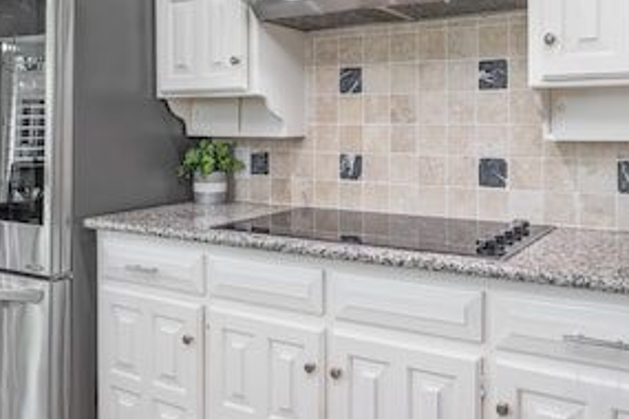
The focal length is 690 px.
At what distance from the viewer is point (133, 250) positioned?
234cm

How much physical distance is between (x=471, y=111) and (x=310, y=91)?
67 cm

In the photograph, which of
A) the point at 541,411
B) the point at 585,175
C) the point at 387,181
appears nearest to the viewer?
the point at 541,411

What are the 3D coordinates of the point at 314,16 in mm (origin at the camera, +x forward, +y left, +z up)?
(2354, -1, 685)

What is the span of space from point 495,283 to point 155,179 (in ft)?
4.99

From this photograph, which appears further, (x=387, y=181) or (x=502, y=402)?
(x=387, y=181)

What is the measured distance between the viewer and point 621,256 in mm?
1722

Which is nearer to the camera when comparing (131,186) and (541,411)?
(541,411)

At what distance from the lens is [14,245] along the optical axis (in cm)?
244

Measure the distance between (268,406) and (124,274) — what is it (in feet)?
2.26

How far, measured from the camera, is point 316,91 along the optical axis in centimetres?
266

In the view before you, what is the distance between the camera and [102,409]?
2.51 meters

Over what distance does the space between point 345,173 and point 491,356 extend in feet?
3.60

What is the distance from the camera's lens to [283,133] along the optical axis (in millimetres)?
2641

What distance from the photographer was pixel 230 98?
8.93ft

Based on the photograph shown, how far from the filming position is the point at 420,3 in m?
2.07

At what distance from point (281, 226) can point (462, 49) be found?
864 millimetres

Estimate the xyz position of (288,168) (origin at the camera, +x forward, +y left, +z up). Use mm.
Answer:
(2773, 104, 174)

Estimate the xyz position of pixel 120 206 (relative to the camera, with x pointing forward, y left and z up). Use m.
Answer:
(2.57, 0.71, 0.02)

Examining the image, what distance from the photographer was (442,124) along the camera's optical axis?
7.80ft

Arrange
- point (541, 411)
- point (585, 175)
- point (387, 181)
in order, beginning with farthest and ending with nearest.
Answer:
point (387, 181) > point (585, 175) > point (541, 411)

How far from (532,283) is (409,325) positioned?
35cm

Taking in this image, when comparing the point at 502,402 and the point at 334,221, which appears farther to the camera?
the point at 334,221
